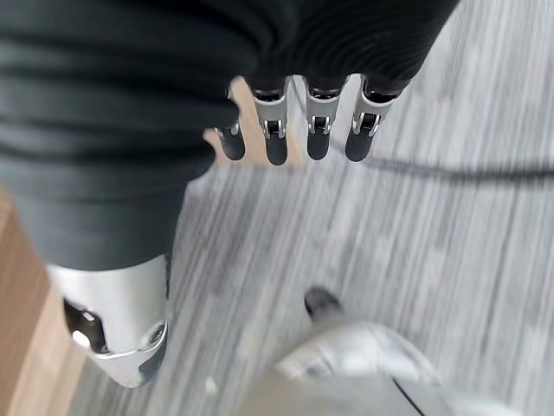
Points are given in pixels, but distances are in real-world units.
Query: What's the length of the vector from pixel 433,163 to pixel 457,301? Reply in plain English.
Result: About 30.1 cm, straight-line.
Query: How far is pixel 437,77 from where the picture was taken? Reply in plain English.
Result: About 64.5 cm.
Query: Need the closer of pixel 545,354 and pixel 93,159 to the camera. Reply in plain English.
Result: Should be pixel 93,159.
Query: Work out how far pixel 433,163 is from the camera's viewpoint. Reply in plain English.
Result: It's roughly 61.8 cm from the lens.
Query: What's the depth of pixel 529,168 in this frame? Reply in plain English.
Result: Roughly 57.4 cm.
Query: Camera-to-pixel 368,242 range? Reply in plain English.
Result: It's 62.8 cm away.
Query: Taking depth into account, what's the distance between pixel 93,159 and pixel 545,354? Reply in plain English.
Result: Close to 79.4 cm.
